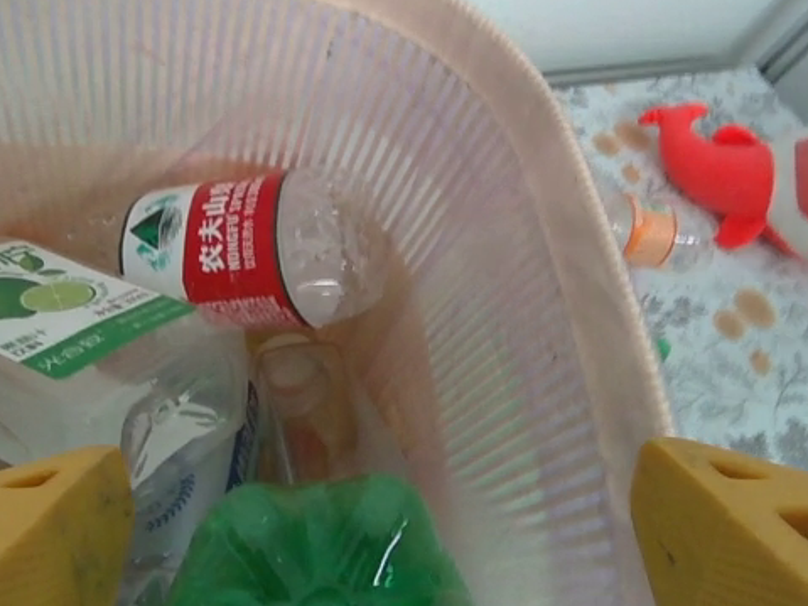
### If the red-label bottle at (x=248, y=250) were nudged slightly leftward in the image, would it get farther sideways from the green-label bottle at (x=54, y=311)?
no

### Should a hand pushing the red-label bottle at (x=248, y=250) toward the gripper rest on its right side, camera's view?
no

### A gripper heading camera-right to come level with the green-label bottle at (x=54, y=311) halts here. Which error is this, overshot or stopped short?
overshot

